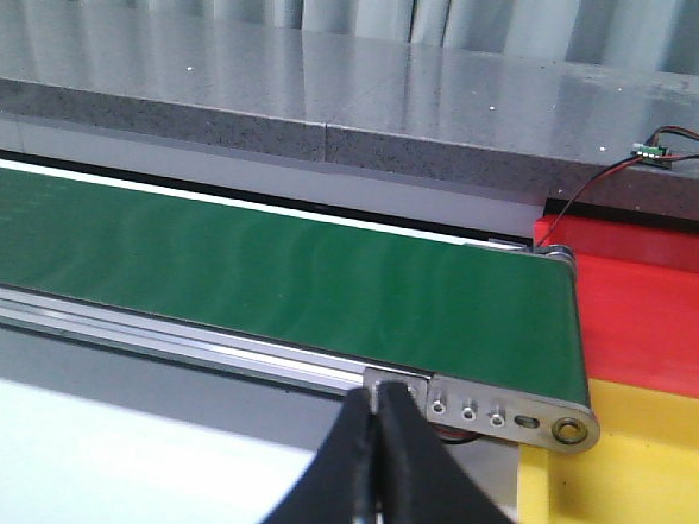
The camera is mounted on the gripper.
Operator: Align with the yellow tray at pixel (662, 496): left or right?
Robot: right
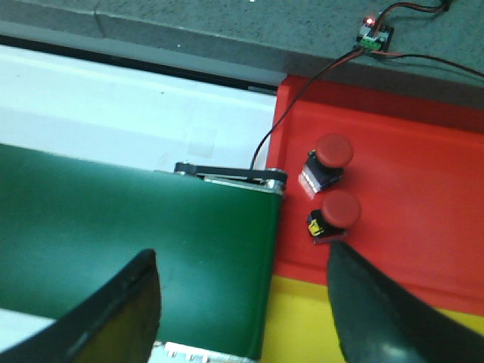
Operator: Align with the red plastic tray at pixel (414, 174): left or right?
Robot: right
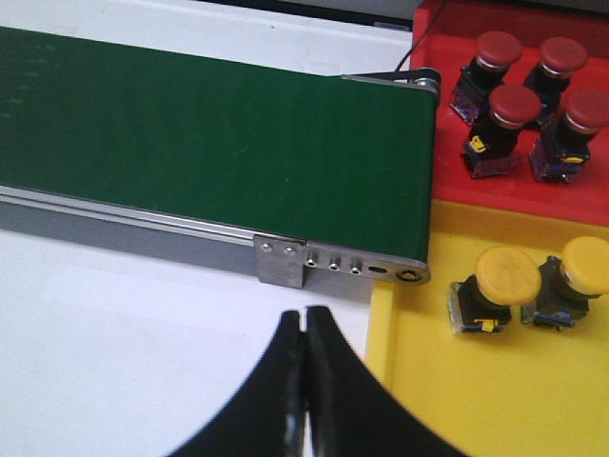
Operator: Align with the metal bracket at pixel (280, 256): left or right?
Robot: left
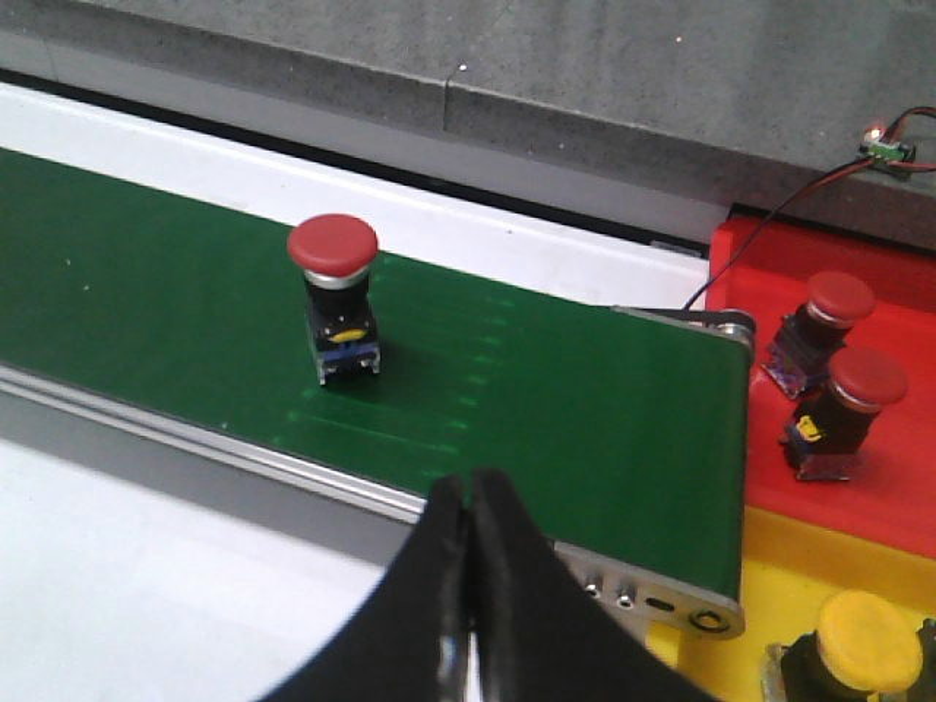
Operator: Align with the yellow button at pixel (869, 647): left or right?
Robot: right
